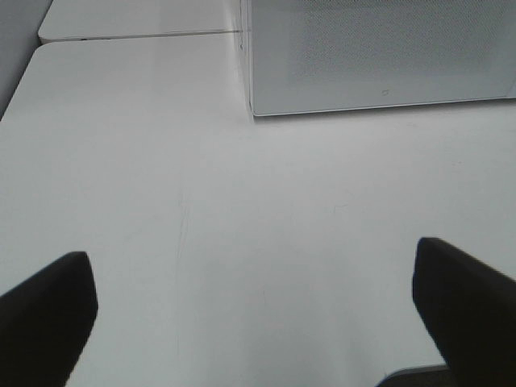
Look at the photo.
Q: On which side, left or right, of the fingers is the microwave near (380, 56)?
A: right
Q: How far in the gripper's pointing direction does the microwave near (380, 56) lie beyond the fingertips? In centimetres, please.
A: 38.5cm
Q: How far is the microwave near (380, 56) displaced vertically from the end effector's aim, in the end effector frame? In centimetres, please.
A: up: 3.7cm
